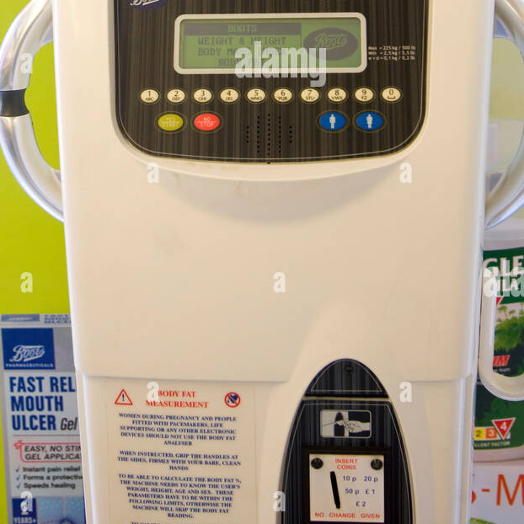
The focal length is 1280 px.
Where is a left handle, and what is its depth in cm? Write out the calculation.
Pixel: (17, 111)
Edges: (22, 10), (45, 211)
Size in pixels = sqrt((45 - 22)^2 + (211 - 10)^2) = 202 px
Physical size: about 21.8 cm
Distance from the camera = focal length * physical size / size in pixels = 1280 * 21.8 / 202 = 138.1 cm
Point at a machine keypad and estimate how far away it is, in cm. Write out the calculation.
Pixel: (276, 94)
Edges: (117, 73), (424, 64)
Size in pixels = sqrt((424 - 117)^2 + (73 - 64)^2) = 307 px
Physical size: about 30.3 cm
Distance from the camera = focal length * physical size / size in pixels = 1280 * 30.3 / 307 = 126.3 cm
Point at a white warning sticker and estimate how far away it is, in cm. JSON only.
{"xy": [181, 476], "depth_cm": 128.8}
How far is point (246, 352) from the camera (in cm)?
126.8
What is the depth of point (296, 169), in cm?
124.2
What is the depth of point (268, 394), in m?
1.279
